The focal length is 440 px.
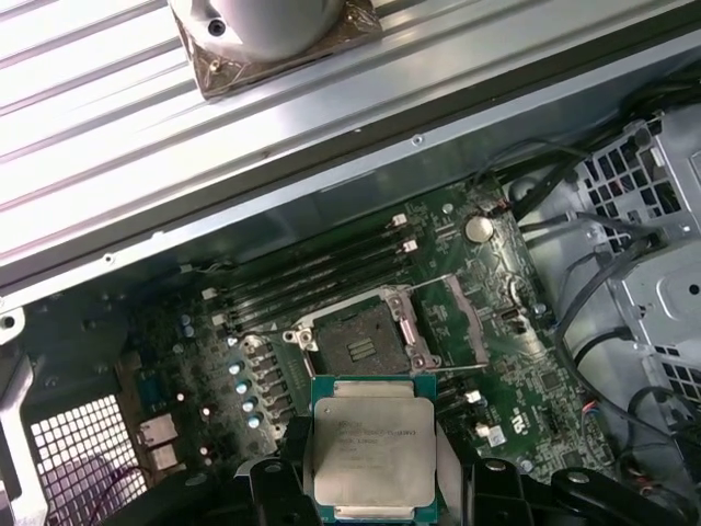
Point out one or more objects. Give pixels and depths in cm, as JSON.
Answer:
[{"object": "cpu", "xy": [372, 450], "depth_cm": 15.2}]

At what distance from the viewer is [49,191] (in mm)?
358

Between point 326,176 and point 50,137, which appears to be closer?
point 326,176

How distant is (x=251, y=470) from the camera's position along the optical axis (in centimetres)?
11.2

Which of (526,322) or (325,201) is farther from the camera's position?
(526,322)

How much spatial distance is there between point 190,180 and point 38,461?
0.228 metres

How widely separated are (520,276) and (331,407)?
0.221 m

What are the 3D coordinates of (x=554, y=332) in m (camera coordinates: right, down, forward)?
(0.153, 0.048, 0.320)

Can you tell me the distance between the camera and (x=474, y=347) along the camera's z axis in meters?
0.320

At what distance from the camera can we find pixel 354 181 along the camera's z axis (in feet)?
0.761

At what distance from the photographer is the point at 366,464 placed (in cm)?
15.2

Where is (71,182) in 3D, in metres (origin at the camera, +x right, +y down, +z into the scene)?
(-0.230, -0.071, 0.359)

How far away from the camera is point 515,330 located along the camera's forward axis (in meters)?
0.319

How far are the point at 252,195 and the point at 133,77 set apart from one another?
26.8cm

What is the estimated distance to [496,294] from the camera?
0.323 m

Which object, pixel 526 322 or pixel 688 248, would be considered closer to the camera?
pixel 688 248

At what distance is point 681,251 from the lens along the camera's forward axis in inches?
9.50

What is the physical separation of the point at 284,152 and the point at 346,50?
0.333 ft
